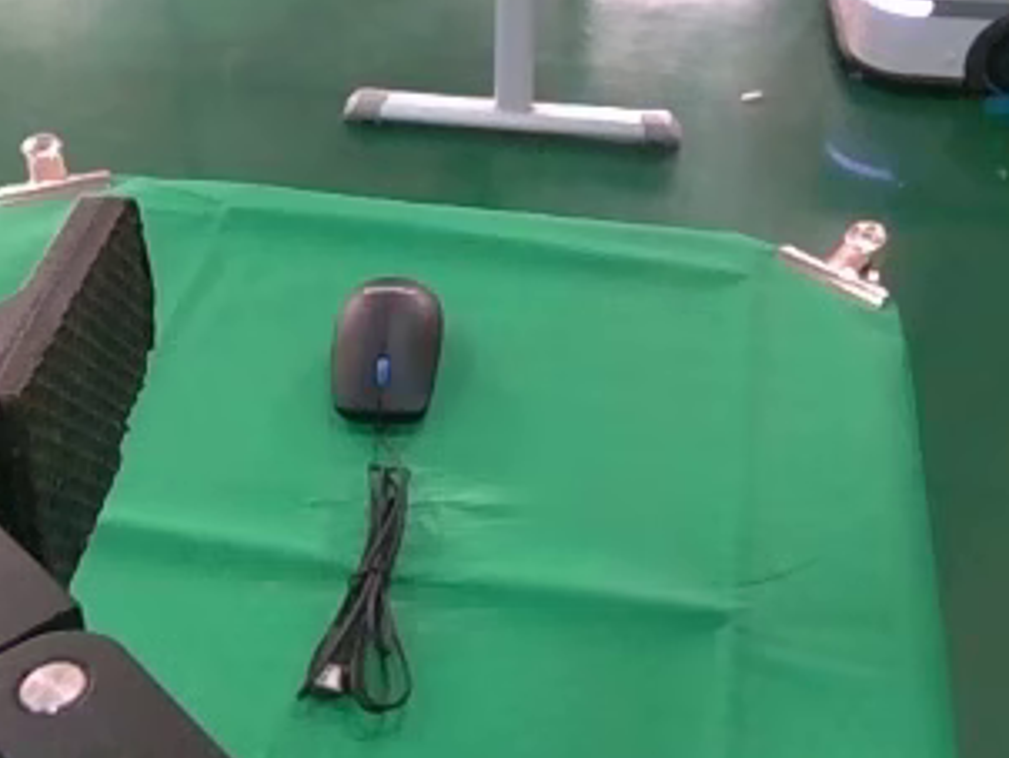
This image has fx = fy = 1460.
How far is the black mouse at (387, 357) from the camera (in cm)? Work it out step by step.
True size: about 8.4 cm
Edges: (387, 278), (387, 422)
Apparent size = 422 - 278 = 144 px
Depth = focal length * true size / apparent size = 1460 * 8.4 / 144 = 85.2 cm
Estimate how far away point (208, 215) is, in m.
0.94
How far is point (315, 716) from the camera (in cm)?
63.6
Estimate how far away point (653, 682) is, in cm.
66.0
